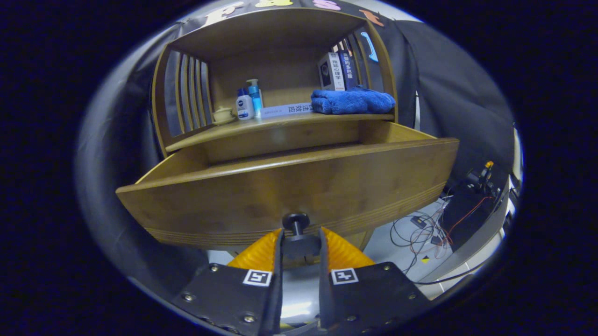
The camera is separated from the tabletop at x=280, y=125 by 27.3 cm.
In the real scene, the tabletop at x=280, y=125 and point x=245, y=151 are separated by 18.7 cm, point to point.
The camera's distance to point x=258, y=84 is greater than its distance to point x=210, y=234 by 36.7 cm.
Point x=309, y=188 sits 14.4 cm from the camera.
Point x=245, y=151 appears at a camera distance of 41.1 cm.
